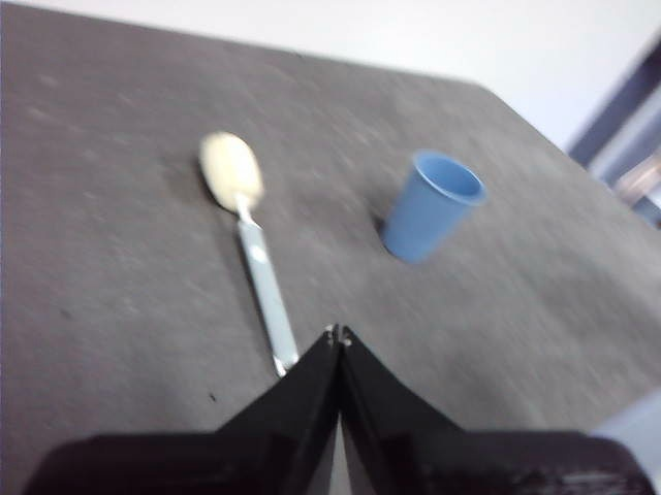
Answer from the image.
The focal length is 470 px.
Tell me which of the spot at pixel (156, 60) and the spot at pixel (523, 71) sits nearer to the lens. The spot at pixel (156, 60).
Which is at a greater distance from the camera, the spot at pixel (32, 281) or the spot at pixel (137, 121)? The spot at pixel (137, 121).
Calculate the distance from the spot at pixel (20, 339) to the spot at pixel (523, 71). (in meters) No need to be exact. 1.21 m.
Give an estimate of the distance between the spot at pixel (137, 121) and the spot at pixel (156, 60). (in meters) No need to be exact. 0.16 m.
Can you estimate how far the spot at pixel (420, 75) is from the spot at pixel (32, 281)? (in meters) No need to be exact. 0.91 m.
